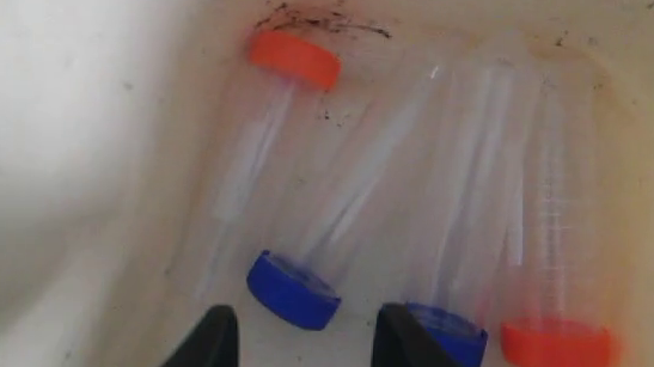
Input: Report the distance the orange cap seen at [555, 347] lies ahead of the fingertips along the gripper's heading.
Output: 0.063 m
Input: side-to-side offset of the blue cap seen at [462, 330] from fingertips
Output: right 0.054 m
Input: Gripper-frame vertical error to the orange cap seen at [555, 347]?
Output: down 0.045 m
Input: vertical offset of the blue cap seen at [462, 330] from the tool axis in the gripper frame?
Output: down 0.045 m
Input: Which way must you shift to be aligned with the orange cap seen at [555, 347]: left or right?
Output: right
